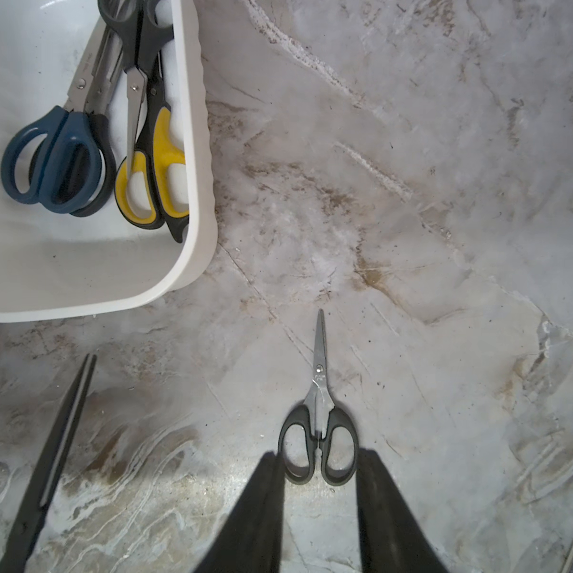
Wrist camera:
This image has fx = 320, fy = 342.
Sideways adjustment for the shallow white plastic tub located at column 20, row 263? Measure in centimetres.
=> left by 21.9 cm
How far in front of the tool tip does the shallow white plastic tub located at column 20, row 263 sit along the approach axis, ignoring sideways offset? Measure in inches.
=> 5.9 in
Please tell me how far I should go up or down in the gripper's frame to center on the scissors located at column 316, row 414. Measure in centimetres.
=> down by 10.1 cm
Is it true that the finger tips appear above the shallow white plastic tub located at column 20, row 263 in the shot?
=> no
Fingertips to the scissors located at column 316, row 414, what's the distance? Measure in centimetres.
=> 15.1 cm
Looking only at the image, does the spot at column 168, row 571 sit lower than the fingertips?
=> yes
